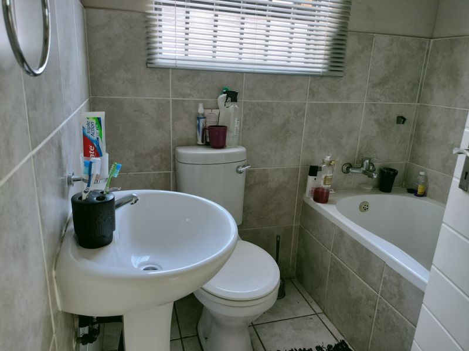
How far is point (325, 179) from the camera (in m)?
1.911
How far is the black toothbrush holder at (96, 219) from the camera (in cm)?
84.1
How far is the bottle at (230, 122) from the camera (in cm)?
170.2
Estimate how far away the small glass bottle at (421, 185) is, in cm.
203.3
